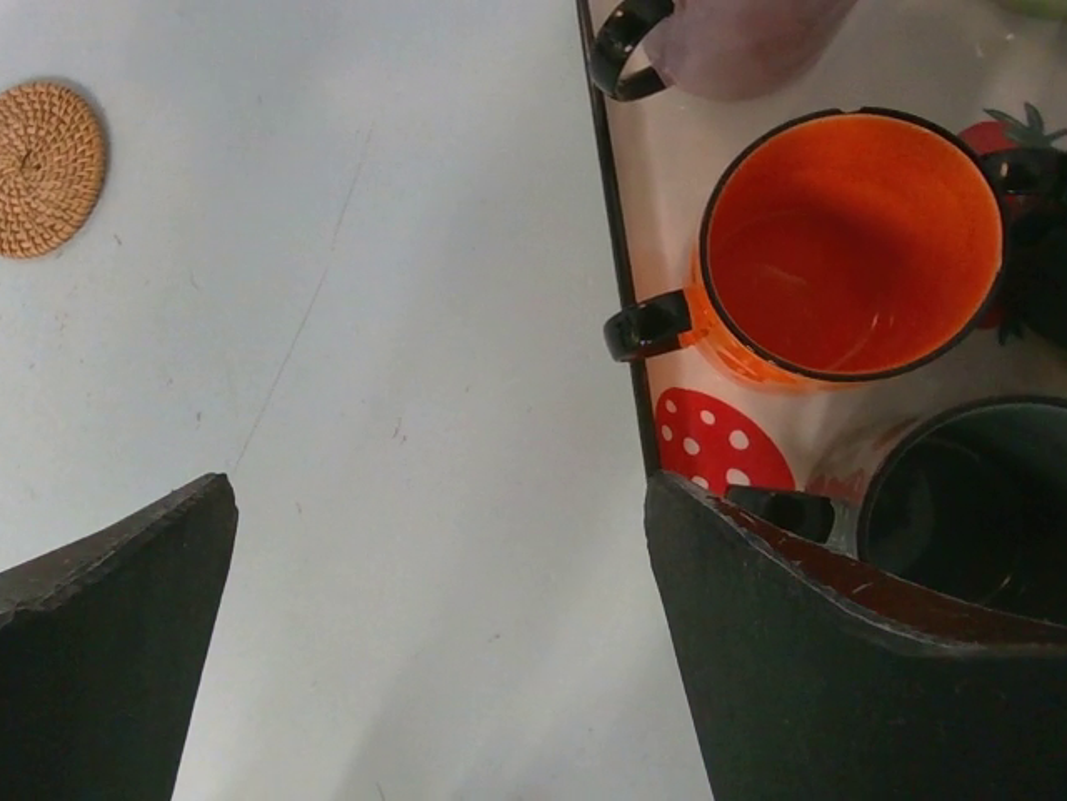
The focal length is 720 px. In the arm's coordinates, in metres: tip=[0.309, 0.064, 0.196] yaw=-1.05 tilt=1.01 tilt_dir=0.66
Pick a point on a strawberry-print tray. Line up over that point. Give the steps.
Strawberry-print tray: pixel (1007, 75)
Spot straight below the gripper: (527, 484)
Gap right in the image ≈ 0.202 m
Gap up in the image ≈ 0.167 m
Image right, in the arm's axes = (cos(yaw), sin(yaw)) = (cos(-1.05), sin(-1.05)) = (0.498, -0.867)
Image up, in the arm's axes = (-sin(yaw), cos(yaw)) = (0.867, 0.498)
Move = gap right × image right + gap up × image up = 0.202 × (0.498, -0.867) + 0.167 × (0.867, 0.498) = (0.245, -0.092) m
Goal = tip + move = (0.309, 0.064) + (0.245, -0.092) = (0.554, -0.028) m
Distance to move = √(0.245² + (-0.092)²) = 0.262 m
Already lined up (within 0.02 m)? 0.262 ≥ 0.02, so no
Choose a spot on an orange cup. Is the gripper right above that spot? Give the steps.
Orange cup: pixel (849, 254)
Spot straight below the gripper: (527, 484)
Gap right in the image ≈ 0.136 m
Gap up in the image ≈ 0.094 m
Image right, in the arm's axes = (cos(yaw), sin(yaw)) = (cos(-1.05), sin(-1.05)) = (0.498, -0.867)
Image up, in the arm's axes = (-sin(yaw), cos(yaw)) = (0.867, 0.498)
Move = gap right × image right + gap up × image up = 0.136 × (0.498, -0.867) + 0.094 × (0.867, 0.498) = (0.149, -0.071) m
Goal = tip + move = (0.309, 0.064) + (0.149, -0.071) = (0.458, -0.007) m
Distance to move = √(0.149² + (-0.071)²) = 0.165 m
Lined up (within 0.02 m)? 0.165 ≥ 0.02, so no
